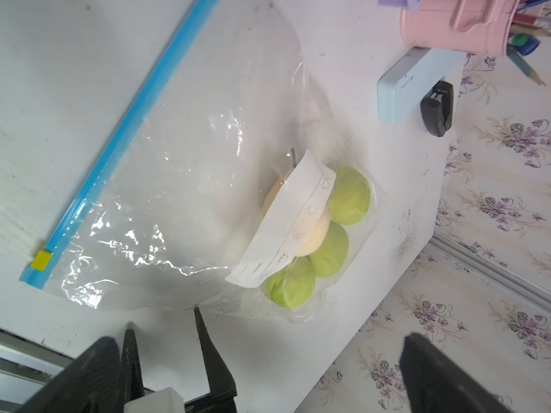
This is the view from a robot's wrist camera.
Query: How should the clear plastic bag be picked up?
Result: Gently, by its zip edge
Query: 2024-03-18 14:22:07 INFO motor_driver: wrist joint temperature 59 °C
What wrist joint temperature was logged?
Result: The logged wrist joint temperature was 59 °C.
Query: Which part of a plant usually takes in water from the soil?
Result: The roots usually take in water from the soil.
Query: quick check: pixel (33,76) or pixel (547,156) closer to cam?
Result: pixel (33,76)
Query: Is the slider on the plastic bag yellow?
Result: Yes, the slider on the bag is yellow.
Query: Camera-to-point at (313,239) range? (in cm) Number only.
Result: 30.9
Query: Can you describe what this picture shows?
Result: A clear zip bag holding round green and pale yellow items and a white strip lies on a white surface, with a pink container and small objects nearby and floral-patterned paper beyond.
